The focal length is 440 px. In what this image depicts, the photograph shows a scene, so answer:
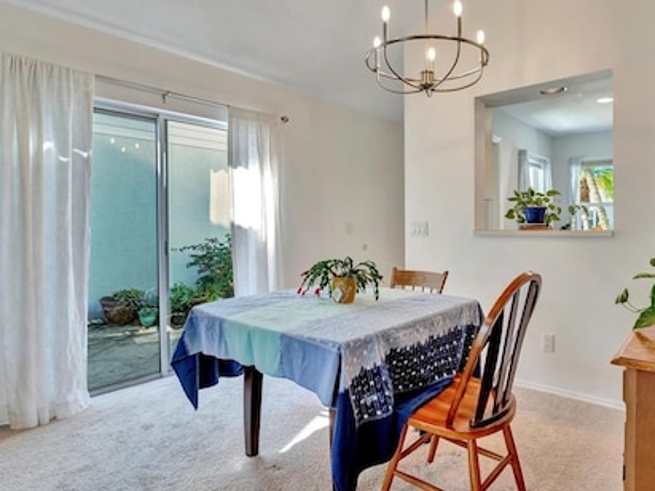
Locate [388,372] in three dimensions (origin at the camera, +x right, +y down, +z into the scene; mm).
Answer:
(240, 471, 1691)

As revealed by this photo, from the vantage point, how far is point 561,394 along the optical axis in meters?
2.79

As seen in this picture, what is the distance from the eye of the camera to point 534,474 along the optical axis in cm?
194

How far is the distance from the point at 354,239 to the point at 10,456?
3.12 m

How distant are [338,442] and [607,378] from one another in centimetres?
200

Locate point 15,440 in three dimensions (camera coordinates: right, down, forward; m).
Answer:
(-1.57, 0.99, 2.68)

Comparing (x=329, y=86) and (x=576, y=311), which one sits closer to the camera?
(x=576, y=311)

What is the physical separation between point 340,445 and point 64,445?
1.74 m

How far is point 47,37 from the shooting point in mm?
2863

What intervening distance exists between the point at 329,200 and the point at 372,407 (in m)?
3.10

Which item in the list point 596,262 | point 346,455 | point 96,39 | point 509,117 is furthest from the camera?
point 509,117

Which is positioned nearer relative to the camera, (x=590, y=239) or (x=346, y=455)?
(x=346, y=455)

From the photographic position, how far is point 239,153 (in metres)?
3.72

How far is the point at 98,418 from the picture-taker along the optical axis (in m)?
2.91

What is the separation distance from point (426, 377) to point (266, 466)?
2.92ft

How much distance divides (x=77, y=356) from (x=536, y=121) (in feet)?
15.6

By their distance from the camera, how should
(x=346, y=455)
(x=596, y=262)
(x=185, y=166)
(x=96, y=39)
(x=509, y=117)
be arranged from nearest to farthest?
(x=346, y=455)
(x=596, y=262)
(x=96, y=39)
(x=185, y=166)
(x=509, y=117)

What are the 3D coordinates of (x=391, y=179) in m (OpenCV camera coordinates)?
(0.79, -0.80, 5.19)

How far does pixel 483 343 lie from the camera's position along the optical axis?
1.39 metres

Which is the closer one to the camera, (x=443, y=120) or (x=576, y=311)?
(x=576, y=311)

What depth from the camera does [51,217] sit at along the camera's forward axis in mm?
2909

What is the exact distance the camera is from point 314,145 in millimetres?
4350

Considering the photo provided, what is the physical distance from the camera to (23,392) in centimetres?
281
